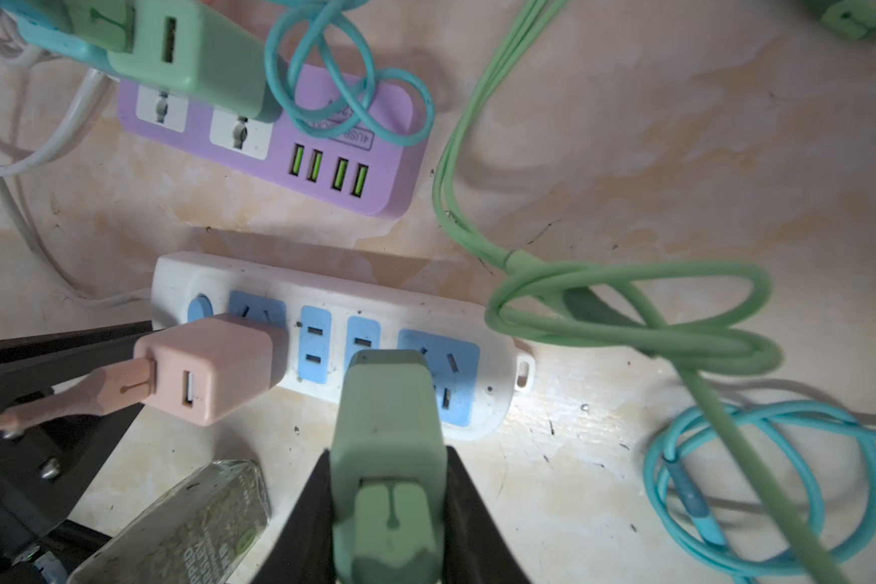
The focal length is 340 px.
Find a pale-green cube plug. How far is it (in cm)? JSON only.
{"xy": [384, 404], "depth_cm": 8.3}
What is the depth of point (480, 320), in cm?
13.7
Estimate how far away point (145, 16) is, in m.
0.107
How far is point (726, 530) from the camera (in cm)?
14.0
